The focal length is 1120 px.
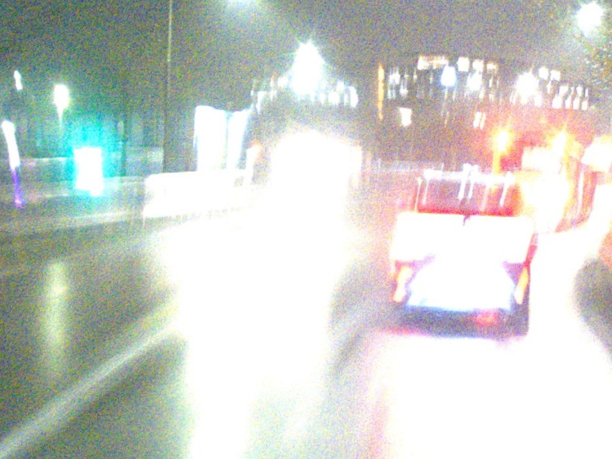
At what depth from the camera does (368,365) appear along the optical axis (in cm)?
969

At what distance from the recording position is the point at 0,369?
9.15 metres

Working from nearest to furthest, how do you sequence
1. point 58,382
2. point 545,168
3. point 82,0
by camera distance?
point 58,382
point 82,0
point 545,168

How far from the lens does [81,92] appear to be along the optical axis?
39.0 metres

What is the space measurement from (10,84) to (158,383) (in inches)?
752

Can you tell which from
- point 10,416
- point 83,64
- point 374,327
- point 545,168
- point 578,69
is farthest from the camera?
point 83,64

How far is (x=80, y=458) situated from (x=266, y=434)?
119 centimetres

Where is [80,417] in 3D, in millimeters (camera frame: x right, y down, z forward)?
(-1454, 1157, 7494)

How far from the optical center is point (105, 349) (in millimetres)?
10345

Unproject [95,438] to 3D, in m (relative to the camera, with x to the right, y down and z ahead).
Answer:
(-1.24, 1.18, 6.87)

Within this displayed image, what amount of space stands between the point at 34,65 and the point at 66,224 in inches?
144

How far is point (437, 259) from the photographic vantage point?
40.7 ft

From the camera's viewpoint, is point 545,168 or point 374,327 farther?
point 545,168

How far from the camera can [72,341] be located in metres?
10.4

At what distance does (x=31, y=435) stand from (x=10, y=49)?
20.0 m

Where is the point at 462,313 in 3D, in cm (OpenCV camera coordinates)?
(172, 88, 1234)

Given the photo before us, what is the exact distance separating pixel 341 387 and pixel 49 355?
2739 mm

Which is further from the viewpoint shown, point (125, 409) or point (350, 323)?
point (350, 323)

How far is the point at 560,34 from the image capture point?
2591 cm

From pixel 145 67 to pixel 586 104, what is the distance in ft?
70.1

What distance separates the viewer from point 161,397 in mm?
7957

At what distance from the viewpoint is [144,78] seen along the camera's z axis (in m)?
38.8

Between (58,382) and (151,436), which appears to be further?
(58,382)
